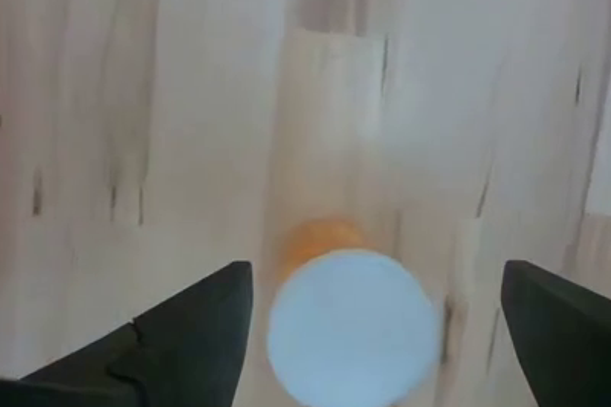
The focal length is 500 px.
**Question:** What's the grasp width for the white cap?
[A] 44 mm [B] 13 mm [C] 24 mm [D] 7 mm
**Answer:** A

